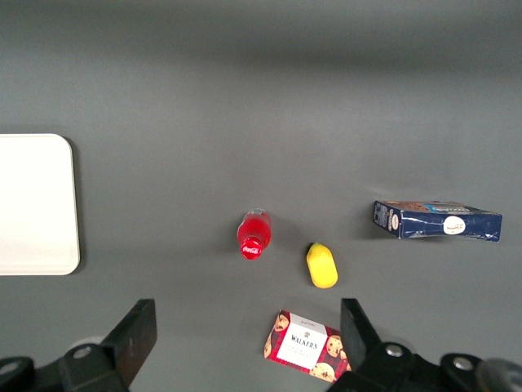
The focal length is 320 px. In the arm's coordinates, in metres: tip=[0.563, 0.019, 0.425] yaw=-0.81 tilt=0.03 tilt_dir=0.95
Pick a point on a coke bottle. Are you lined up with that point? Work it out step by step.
Coke bottle: pixel (254, 232)
Spot straight below the gripper: (262, 202)
Offset right in the picture ≈ -0.008 m
Offset up in the picture ≈ -0.026 m
Picture right, in the arm's axes = (cos(yaw), sin(yaw)) = (cos(-0.81), sin(-0.81)) = (0.689, -0.724)
Picture up, in the arm's axes = (-sin(yaw), cos(yaw)) = (0.724, 0.689)
Move = offset right * picture right + offset up * picture up = -0.008 * (0.689, -0.724) + (-0.026) * (0.724, 0.689) = (-0.024, -0.012) m
Target = tip + move = (0.563, 0.019) + (-0.024, -0.012) = (0.539, 0.007) m
Distance to move = sqrt((-0.024)^2 + (-0.012)^2) = 0.027 m
Lined up (within 0.02 m)? 0.027 >= 0.02, so no
